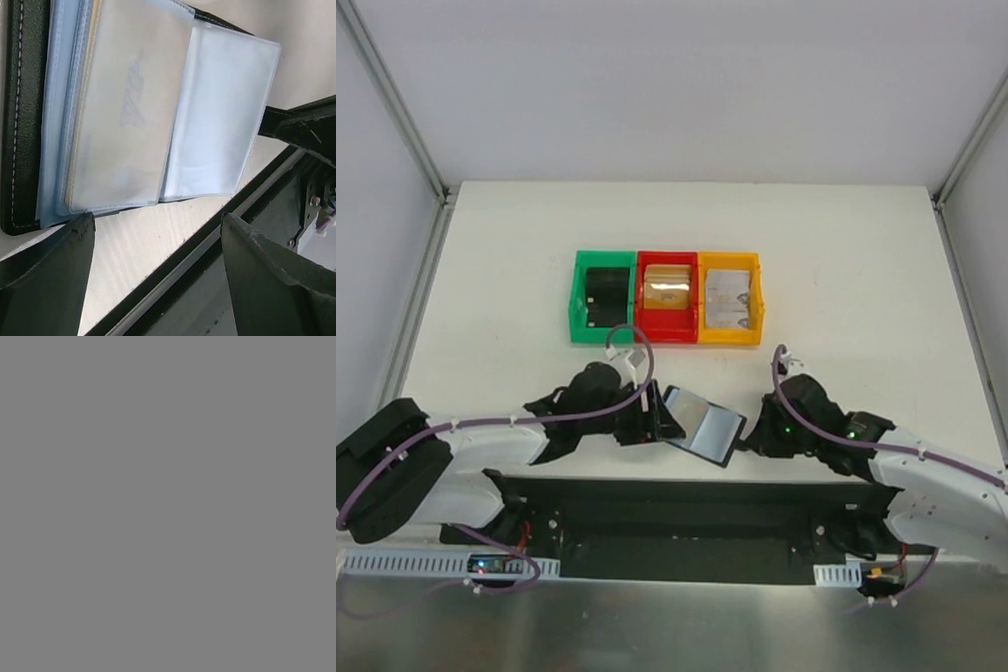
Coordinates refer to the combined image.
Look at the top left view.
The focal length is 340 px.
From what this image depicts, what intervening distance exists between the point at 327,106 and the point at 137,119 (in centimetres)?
13.5

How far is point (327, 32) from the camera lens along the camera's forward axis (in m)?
0.32

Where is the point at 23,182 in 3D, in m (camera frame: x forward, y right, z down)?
(0.125, -0.054, 0.005)

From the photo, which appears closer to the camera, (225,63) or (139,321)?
(225,63)

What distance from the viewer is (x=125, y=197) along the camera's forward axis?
16.0 centimetres

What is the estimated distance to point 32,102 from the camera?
121 mm

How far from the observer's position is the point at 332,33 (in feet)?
1.08

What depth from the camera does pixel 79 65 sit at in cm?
12.6

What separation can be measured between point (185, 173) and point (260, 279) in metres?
0.10

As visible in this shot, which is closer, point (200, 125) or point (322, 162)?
point (200, 125)

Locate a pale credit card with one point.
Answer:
[128,110]

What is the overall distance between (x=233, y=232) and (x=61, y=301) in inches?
2.45

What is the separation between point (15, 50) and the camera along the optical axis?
0.368 feet

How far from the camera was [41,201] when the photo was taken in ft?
0.43

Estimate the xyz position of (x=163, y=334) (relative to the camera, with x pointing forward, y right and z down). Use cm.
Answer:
(22.8, -0.3, 11.4)

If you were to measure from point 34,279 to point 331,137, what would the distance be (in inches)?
7.83

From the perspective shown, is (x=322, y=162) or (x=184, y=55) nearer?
(x=184, y=55)

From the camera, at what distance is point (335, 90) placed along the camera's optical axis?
38.0 cm
